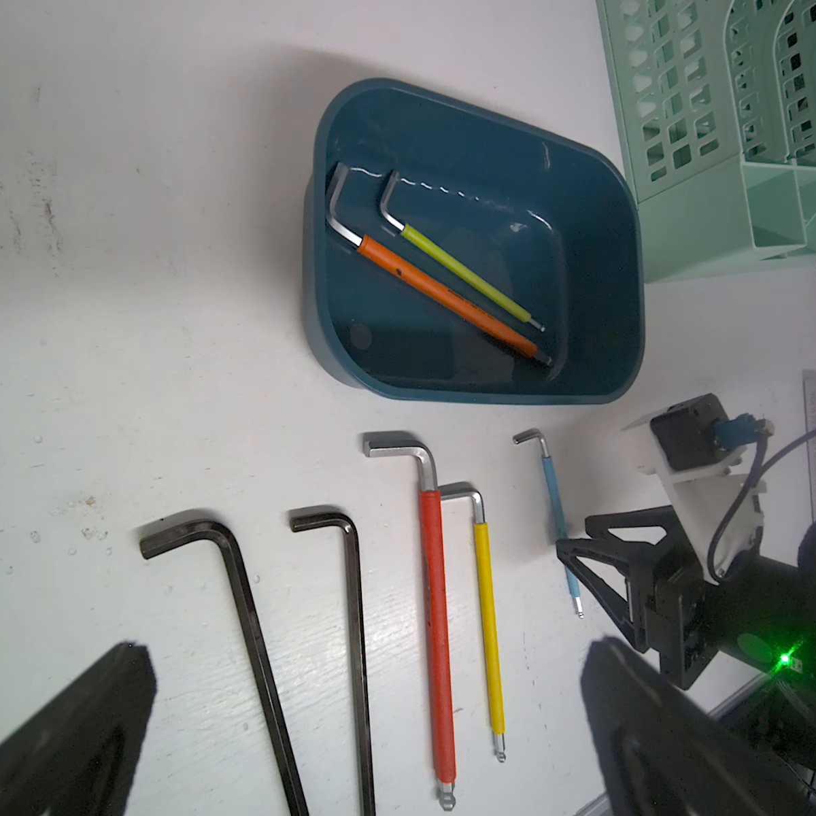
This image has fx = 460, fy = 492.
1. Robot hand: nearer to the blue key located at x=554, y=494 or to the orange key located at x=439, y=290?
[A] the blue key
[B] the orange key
B
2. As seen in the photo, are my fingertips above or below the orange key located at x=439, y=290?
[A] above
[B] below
B
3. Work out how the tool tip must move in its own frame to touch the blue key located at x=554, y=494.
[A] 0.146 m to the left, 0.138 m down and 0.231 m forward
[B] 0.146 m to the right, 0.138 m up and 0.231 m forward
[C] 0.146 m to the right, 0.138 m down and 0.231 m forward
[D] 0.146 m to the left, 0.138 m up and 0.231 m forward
C
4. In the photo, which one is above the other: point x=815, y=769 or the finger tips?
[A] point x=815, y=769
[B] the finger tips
B
